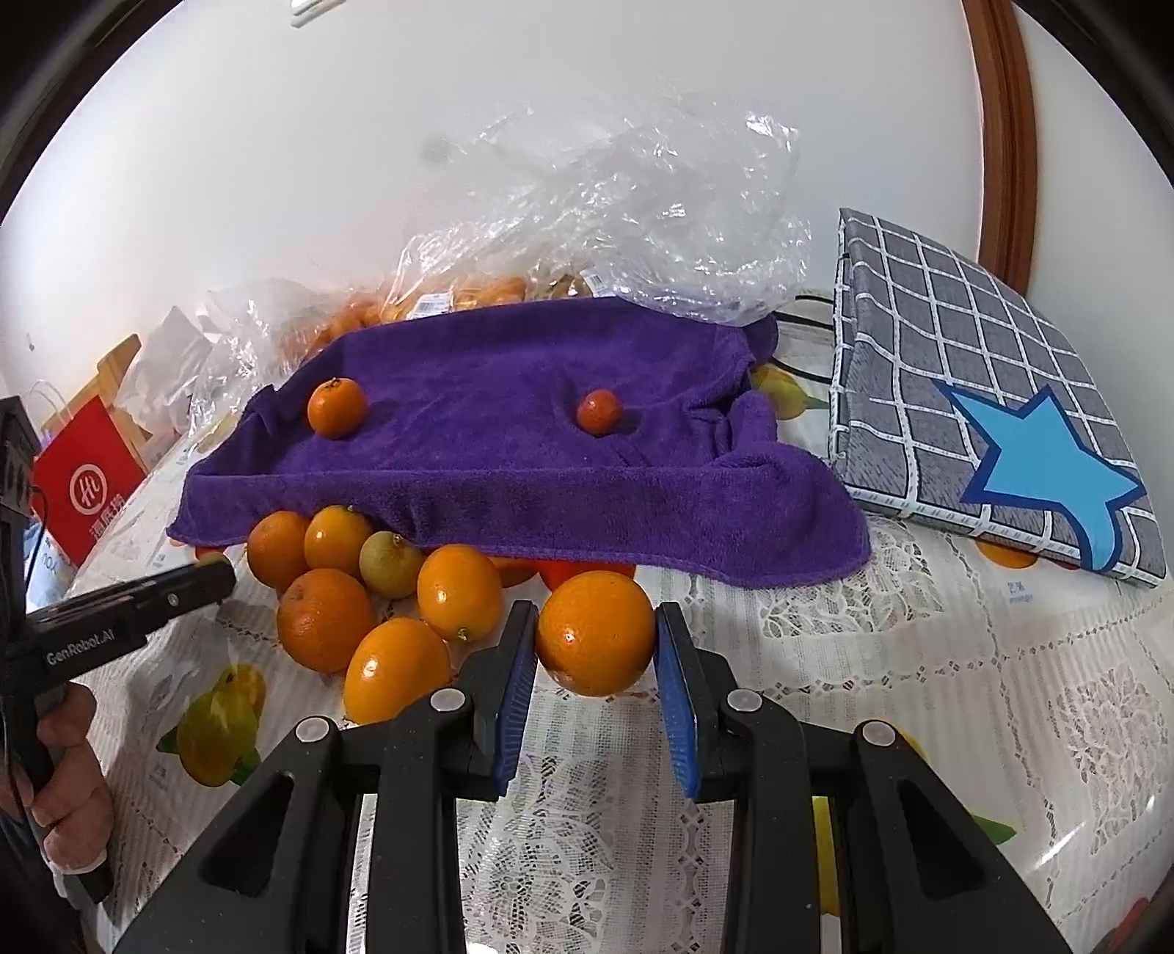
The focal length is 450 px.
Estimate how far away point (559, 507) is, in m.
0.167
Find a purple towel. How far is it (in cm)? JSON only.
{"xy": [514, 470], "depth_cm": 16.7}
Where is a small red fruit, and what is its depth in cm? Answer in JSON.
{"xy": [599, 412], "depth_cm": 22.1}
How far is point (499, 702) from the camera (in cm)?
7.4
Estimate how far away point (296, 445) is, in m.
0.276
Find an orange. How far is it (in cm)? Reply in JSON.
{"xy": [596, 632], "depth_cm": 10.1}
